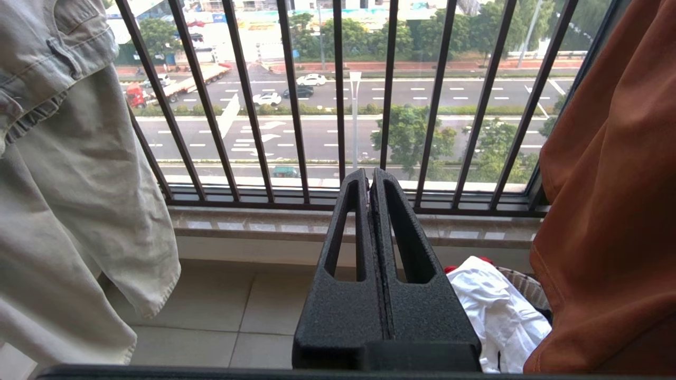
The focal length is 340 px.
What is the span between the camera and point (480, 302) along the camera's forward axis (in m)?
0.760

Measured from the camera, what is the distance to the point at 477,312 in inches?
29.66

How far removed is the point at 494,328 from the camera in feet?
2.465

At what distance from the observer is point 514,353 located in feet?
2.422
